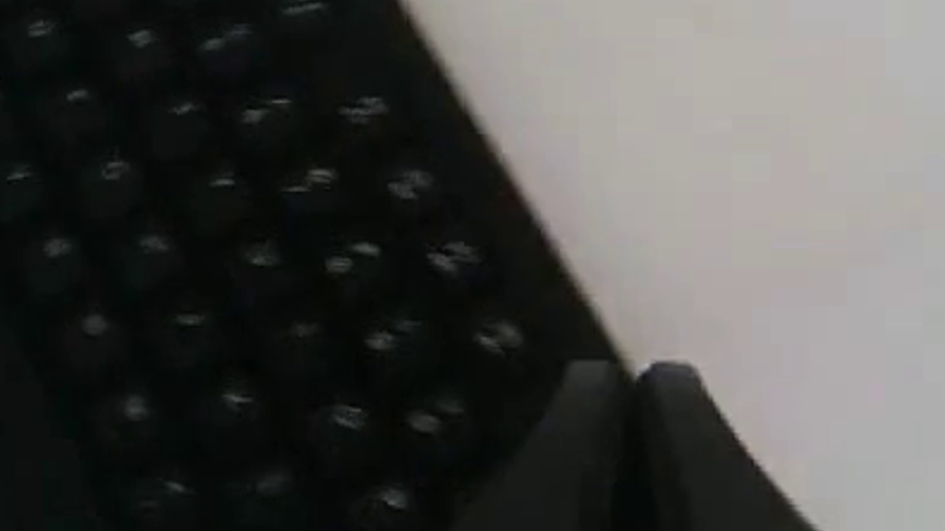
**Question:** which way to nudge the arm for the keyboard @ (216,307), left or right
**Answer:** Left

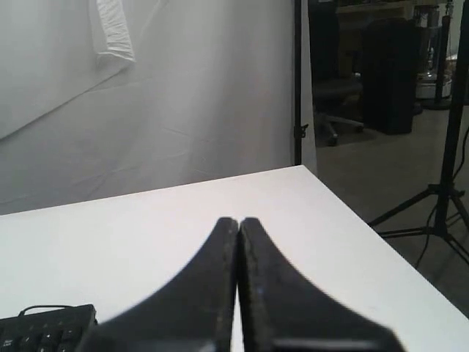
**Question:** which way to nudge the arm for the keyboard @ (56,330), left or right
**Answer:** Left

